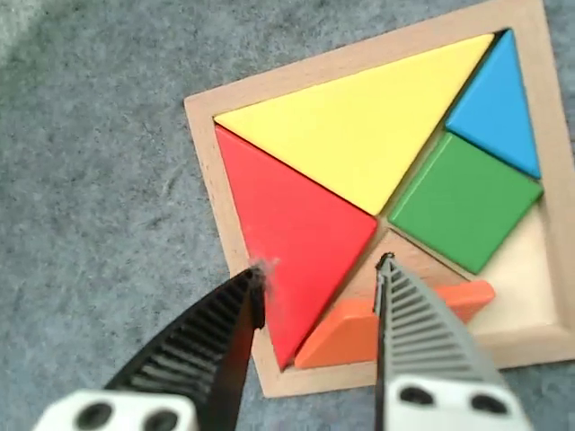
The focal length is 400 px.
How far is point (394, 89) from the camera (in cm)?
13.4
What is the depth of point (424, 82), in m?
0.13
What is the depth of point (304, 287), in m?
0.15
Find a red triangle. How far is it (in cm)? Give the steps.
Location: (296, 225)
Edges: (247, 248), (369, 215)
Size in pixels = sqrt((369 - 247)^2 + (248 - 215)^2) = 126 px
Physical size: about 4.7 cm
Distance from the camera = focal length * physical size / size in pixels = 400 * 4.7 / 126 = 14.9 cm
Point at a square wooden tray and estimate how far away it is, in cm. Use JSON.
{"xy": [202, 145], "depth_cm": 15.0}
